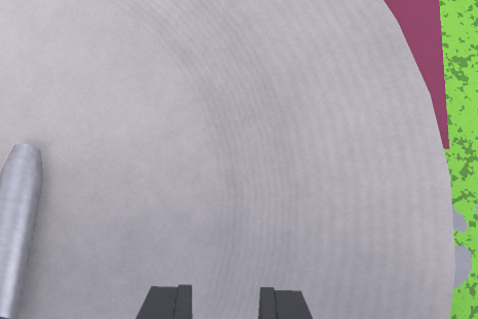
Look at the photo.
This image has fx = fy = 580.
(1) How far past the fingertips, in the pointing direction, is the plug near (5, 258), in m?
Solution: Approx. 0.035 m
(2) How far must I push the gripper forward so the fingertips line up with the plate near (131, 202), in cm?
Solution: Approx. 5.6 cm
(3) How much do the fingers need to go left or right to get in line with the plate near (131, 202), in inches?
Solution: 1.0 in left
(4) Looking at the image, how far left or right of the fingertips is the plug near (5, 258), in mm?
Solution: 49 mm left
